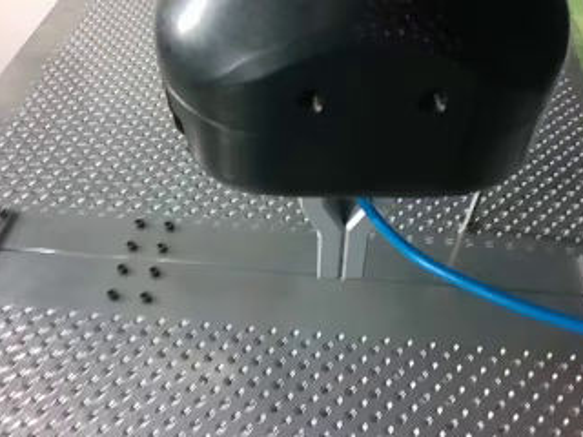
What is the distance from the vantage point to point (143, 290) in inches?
20.24

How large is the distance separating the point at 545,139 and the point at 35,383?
61.1 cm

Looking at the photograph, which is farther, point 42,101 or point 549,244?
point 42,101

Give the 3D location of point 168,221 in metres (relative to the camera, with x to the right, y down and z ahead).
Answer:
(-0.127, 0.003, 0.575)

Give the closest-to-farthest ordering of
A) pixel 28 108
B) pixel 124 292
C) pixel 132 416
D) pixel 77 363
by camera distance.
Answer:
pixel 132 416
pixel 77 363
pixel 124 292
pixel 28 108

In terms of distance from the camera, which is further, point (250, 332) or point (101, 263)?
point (101, 263)

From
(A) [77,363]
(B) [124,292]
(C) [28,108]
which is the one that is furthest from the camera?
(C) [28,108]

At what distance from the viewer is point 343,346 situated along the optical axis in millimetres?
475

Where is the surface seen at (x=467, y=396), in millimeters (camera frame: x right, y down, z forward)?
(143, 145, 445)

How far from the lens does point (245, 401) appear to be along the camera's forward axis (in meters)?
0.440

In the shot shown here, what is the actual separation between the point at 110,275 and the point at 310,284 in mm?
190

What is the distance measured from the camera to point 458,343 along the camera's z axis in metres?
0.480

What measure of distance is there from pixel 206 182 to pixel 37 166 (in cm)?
19.2

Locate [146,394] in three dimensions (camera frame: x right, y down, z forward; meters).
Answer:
(-0.116, 0.141, 0.444)

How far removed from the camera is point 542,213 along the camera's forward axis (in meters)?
0.590

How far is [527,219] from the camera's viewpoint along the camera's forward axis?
22.99 inches

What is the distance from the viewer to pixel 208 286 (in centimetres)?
51.8

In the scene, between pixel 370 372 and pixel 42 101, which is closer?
pixel 370 372

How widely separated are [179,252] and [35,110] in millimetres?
309

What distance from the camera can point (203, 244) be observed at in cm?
55.4

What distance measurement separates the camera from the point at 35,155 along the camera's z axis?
64.4cm

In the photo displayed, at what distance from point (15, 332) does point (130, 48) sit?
47.1cm

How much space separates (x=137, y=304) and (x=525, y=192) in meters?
0.428
